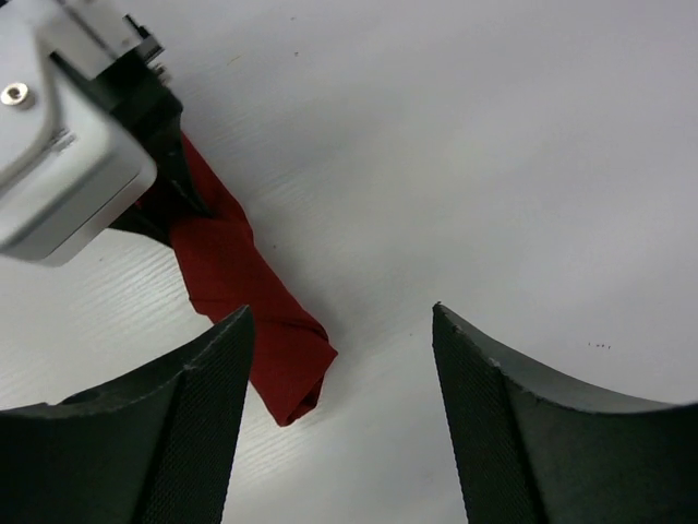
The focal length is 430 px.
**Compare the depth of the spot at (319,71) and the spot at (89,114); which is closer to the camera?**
the spot at (89,114)

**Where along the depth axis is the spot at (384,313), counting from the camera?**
27.0 centimetres

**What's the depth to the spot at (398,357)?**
26.5 centimetres

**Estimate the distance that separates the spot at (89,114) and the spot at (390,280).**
20.3 centimetres

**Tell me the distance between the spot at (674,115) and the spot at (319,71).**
24.5 centimetres

